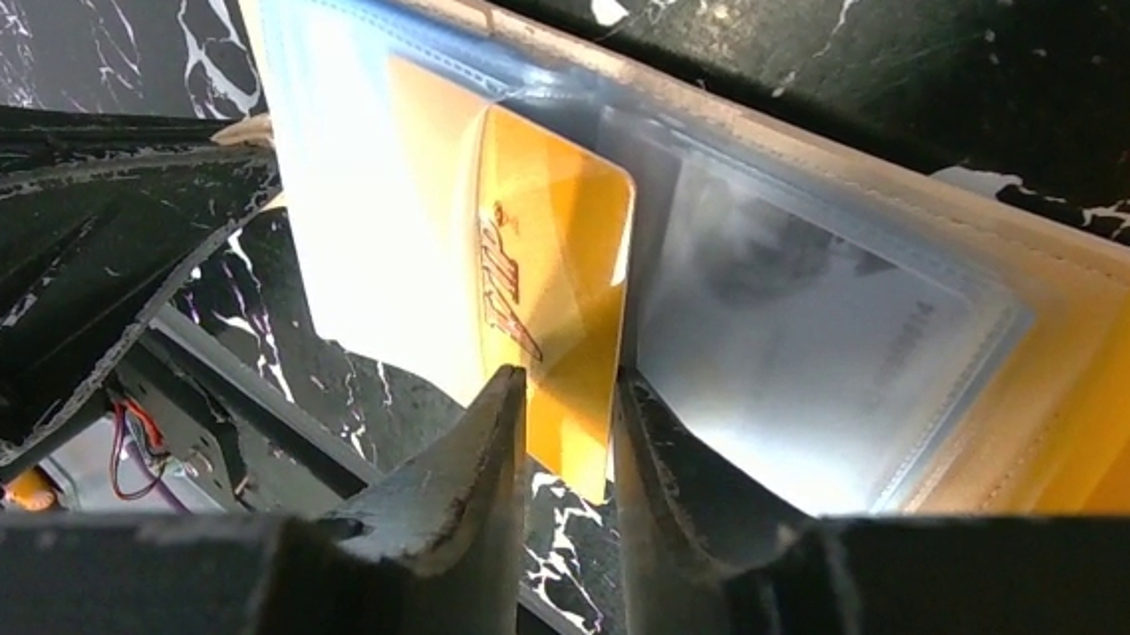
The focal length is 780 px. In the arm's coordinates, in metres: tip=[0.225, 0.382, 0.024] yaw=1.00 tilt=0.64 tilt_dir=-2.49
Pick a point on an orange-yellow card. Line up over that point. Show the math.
Orange-yellow card: pixel (555, 258)
Where the gripper would land: (572, 387)
Error right in the image ≈ -0.004 m
Error up in the image ≈ 0.028 m
Image right, in the arm's axes = (cos(yaw), sin(yaw)) = (cos(1.00), sin(1.00)) = (0.540, 0.841)
Image up, in the arm's axes = (-sin(yaw), cos(yaw)) = (-0.841, 0.540)
Move = error right × image right + error up × image up = -0.004 × (0.540, 0.841) + 0.028 × (-0.841, 0.540) = (-0.026, 0.012) m
Target = tip + move = (0.225, 0.382) + (-0.026, 0.012) = (0.199, 0.394) m
Distance to move = √((-0.026)² + 0.012²) = 0.029 m
Lined up already (within 0.02 m)? 0.029 ≥ 0.02, so no
